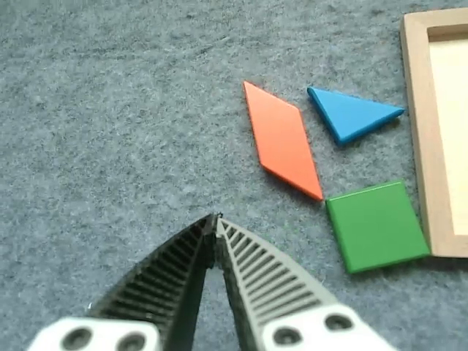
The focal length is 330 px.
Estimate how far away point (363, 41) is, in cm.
17.8
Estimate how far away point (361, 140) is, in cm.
16.6
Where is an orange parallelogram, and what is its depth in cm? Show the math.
Position in the image: (285, 155)
Endpoints: (257, 147), (305, 134)
Size in the image = √((305 − 257)² + (147 − 134)²) = 50 px
Physical size ≈ 2.5 cm
Distance = focal length × physical size / size in the image = 330 × 2.5 / 50 = 16.5 cm
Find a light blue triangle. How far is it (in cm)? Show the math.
Position in the image: (349, 116)
Endpoints: (345, 142), (356, 97)
Size in the image = √((356 − 345)² + (142 − 97)²) = 46 px
Physical size ≈ 2.3 cm
Distance = focal length × physical size / size in the image = 330 × 2.3 / 46 = 16.5 cm
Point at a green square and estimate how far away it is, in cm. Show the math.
Position in the image: (374, 219)
Endpoints: (337, 238), (415, 216)
Size in the image = √((415 − 337)² + (238 − 216)²) = 81 px
Physical size ≈ 3.4 cm
Distance = focal length × physical size / size in the image = 330 × 3.4 / 81 = 13.9 cm
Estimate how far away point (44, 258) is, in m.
0.184
